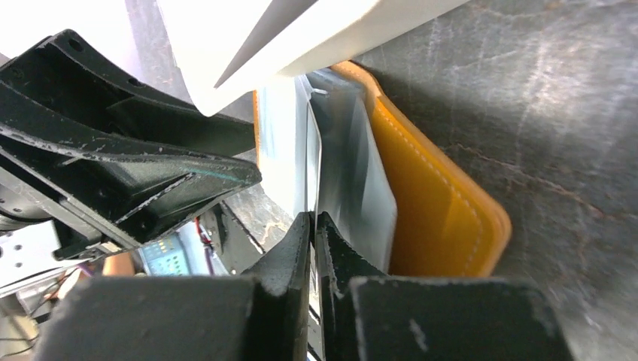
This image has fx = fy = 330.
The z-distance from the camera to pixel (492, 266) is 0.09 metres.
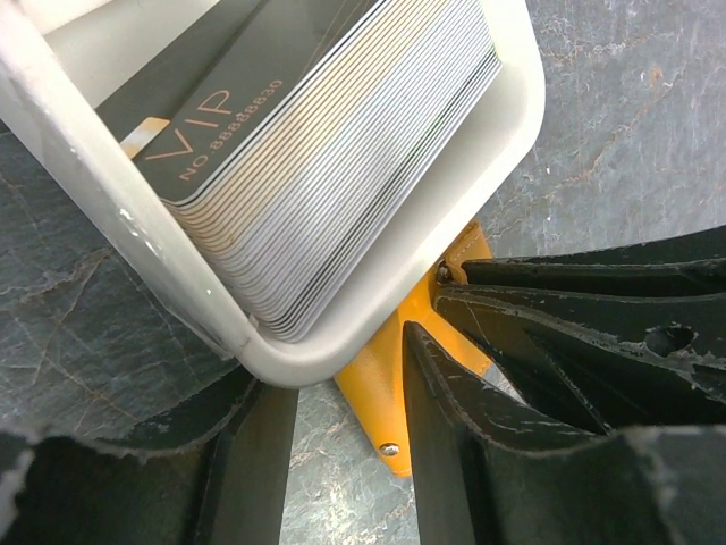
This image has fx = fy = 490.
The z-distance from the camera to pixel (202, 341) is 0.13 metres.
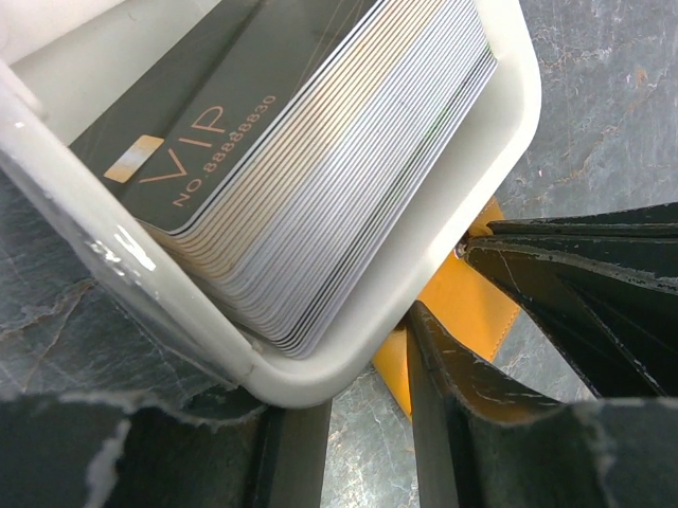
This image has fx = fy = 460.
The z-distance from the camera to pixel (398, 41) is 0.09 metres.
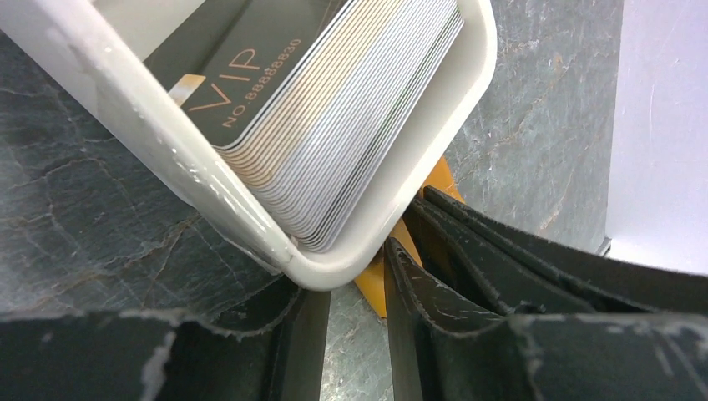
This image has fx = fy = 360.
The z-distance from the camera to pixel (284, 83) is 0.07 metres.
